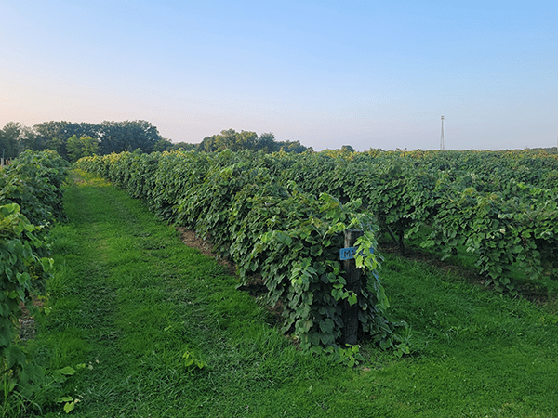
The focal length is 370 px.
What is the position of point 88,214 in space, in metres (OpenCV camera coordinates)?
(-6.01, 0.16, 11.47)

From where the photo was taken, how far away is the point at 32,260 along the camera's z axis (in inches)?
119

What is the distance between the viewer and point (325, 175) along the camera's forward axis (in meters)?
10.1

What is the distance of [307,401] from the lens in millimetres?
3193

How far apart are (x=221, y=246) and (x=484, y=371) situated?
13.9 ft

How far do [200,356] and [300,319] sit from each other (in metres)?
1.14

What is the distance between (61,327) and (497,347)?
503 cm

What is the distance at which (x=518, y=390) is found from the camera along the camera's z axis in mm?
3467

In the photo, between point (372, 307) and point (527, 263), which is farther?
point (527, 263)

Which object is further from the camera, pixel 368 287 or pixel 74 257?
pixel 74 257

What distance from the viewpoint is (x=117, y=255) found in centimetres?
685

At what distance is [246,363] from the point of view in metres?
3.72

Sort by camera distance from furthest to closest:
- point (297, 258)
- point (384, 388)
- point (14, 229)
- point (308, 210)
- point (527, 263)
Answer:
point (527, 263) → point (308, 210) → point (297, 258) → point (384, 388) → point (14, 229)

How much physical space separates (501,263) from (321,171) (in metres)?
5.79

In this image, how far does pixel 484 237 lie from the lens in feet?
19.5

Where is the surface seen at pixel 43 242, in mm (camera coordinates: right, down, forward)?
(-2188, 315, 3364)

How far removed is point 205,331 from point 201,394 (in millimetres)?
1103

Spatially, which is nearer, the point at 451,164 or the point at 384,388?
the point at 384,388

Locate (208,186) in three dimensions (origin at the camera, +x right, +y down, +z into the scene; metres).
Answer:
(-1.35, -0.44, 7.01)

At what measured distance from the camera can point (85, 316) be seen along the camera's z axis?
453cm

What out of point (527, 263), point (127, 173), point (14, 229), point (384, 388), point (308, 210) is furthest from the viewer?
point (127, 173)

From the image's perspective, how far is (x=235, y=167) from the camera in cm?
691

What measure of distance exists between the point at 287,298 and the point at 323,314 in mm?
537
